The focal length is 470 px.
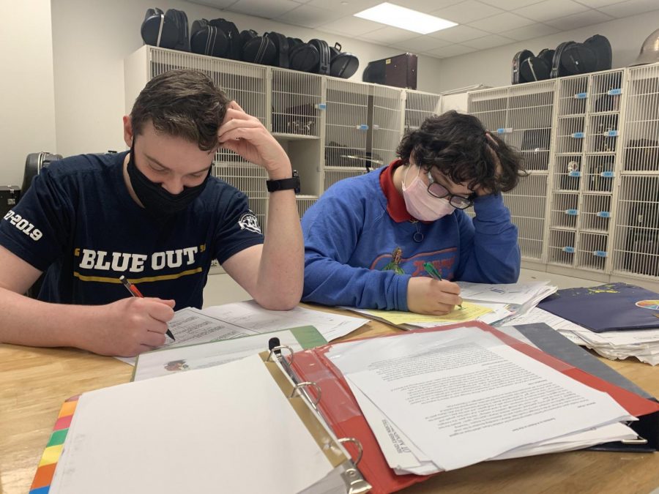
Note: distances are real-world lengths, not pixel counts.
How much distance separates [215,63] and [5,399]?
346 cm

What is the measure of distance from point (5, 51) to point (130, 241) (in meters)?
2.62

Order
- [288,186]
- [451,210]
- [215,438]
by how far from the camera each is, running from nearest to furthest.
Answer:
[215,438] → [288,186] → [451,210]

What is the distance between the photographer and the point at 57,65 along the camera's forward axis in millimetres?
3674

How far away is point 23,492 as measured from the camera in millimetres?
435

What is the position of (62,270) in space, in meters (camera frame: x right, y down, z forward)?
(-0.65, 0.06, 1.15)

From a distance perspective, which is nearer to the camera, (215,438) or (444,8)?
(215,438)

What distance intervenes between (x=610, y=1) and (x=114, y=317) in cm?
494

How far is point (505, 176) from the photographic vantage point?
1.32 m

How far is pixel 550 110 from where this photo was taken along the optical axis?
450 centimetres

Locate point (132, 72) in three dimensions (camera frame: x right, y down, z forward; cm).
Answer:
(-155, -137, 373)

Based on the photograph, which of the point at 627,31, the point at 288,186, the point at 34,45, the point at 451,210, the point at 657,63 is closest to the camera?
the point at 288,186

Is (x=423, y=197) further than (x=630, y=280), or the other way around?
(x=630, y=280)

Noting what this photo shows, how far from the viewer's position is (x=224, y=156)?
371 centimetres

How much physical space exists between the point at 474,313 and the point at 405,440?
0.61 metres

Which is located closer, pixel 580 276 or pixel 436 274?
pixel 436 274

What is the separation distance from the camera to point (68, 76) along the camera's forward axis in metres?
3.73

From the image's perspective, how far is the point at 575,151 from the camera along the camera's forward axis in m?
4.35

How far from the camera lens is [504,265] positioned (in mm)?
1383

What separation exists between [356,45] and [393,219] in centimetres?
467

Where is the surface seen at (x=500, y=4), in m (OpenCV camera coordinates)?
(1.55, -2.20, 4.29)

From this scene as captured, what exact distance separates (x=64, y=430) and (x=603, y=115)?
15.3ft

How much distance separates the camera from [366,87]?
4.49 meters
